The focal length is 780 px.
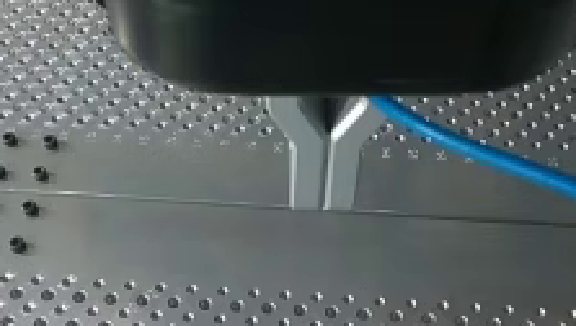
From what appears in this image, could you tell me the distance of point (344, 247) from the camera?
20.66 inches

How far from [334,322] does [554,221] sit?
0.174 metres

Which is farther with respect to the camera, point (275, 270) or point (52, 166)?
point (52, 166)

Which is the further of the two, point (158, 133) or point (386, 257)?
point (158, 133)

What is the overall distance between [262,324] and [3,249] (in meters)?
0.179

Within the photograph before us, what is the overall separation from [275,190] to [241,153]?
4.2cm

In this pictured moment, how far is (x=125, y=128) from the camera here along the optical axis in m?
0.585

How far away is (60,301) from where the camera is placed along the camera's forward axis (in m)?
0.490

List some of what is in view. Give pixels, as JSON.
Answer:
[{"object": "blue cable", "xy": [559, 184]}]

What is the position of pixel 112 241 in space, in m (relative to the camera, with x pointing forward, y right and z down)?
(0.519, -0.117, 0.053)

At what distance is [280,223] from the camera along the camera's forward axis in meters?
0.534

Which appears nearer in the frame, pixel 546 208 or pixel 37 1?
pixel 546 208

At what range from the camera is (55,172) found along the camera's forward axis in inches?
21.87

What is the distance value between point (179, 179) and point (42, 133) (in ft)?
0.369

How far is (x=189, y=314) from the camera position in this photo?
1.601 ft

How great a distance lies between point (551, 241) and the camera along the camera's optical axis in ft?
1.754

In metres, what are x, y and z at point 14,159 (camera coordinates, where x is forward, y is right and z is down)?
(0.561, -0.197, -0.003)

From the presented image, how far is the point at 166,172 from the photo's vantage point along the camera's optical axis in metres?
0.560
